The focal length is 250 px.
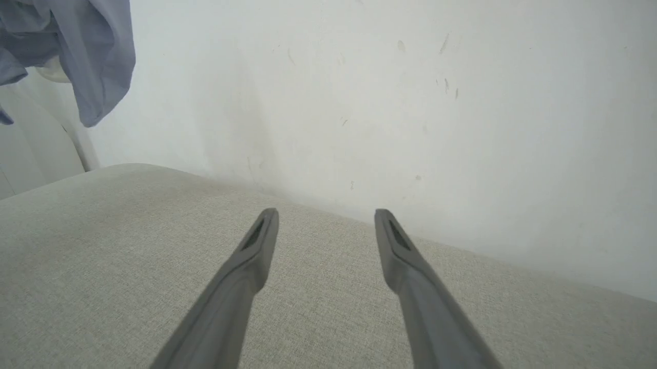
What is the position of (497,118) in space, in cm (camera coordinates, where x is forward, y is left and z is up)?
(38.5, -26.3, 10.0)

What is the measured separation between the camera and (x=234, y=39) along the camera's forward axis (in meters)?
0.514

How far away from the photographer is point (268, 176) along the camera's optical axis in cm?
62.2

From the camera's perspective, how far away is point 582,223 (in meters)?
0.391

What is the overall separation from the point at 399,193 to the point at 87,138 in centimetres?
113.5

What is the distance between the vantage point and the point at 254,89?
0.542 meters

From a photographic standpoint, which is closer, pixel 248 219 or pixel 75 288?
pixel 75 288

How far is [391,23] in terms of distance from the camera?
394mm

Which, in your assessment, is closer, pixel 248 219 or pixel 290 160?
pixel 248 219

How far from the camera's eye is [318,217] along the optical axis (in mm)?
401

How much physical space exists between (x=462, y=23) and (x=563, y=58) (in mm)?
143

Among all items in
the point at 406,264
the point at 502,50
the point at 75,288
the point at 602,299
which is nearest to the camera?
the point at 406,264

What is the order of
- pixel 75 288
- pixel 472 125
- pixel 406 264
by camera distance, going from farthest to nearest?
1. pixel 472 125
2. pixel 75 288
3. pixel 406 264

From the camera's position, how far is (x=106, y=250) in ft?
0.903

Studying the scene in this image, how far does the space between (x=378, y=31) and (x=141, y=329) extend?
0.478 meters

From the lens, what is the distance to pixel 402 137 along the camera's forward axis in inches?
17.94

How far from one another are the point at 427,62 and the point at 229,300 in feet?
1.427

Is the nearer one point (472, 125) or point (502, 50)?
point (502, 50)

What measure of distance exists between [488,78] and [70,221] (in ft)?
2.036

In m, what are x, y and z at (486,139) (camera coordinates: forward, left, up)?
(0.402, -0.255, 0.071)

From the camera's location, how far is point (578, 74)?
32.6cm

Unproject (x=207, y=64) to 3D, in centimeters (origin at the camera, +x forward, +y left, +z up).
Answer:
(56.6, 26.9, 26.7)

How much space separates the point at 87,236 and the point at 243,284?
34.9 centimetres
